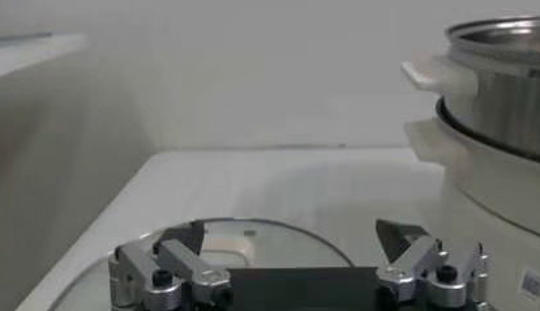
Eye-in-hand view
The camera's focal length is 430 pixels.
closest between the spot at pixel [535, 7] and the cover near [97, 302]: the cover near [97, 302]
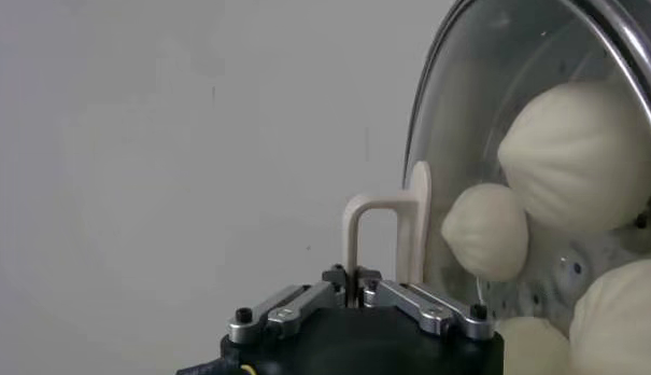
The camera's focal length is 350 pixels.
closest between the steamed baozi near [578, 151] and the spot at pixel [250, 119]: the steamed baozi near [578, 151]
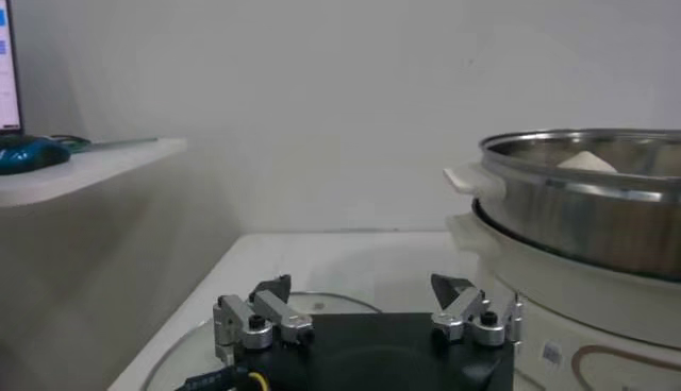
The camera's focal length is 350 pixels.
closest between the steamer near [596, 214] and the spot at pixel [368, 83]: the steamer near [596, 214]
